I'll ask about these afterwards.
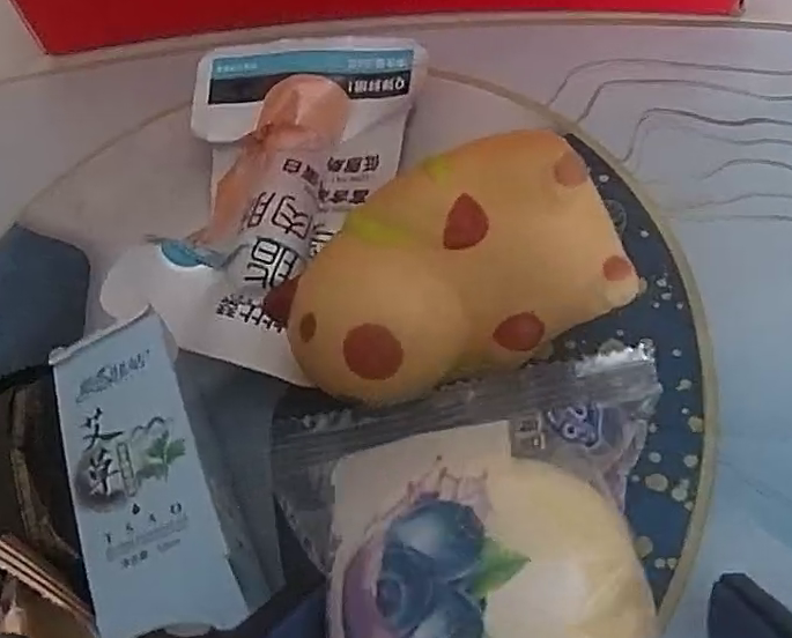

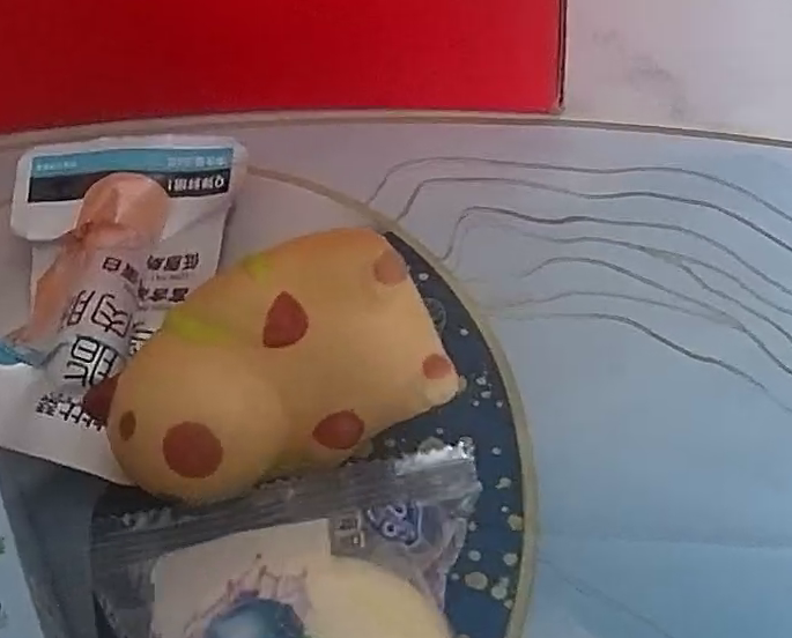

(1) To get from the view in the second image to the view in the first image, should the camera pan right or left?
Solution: left
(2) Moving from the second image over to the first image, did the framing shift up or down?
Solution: down
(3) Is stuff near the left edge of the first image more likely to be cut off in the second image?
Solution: yes
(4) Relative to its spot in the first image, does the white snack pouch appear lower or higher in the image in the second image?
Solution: lower
